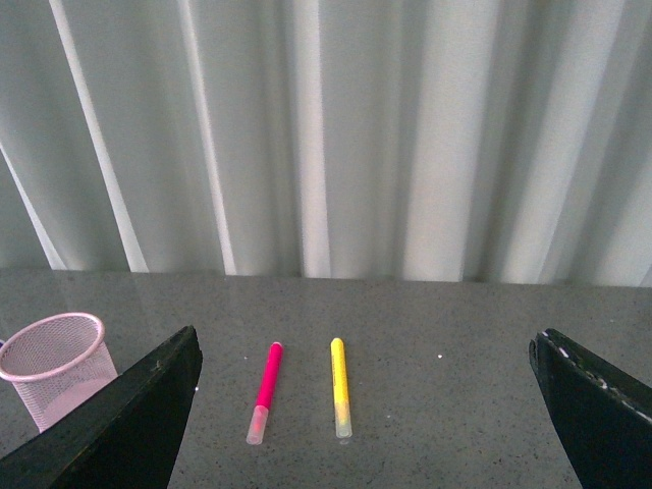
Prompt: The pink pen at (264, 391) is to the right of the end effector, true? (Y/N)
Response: N.

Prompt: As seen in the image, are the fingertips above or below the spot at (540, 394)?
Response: Above.

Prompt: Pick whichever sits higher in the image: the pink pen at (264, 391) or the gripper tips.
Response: The gripper tips.

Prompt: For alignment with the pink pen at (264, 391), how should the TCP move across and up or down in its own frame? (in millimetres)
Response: Left by 77 mm, then down by 285 mm.

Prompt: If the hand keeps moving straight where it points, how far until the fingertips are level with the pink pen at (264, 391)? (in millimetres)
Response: 228 mm.

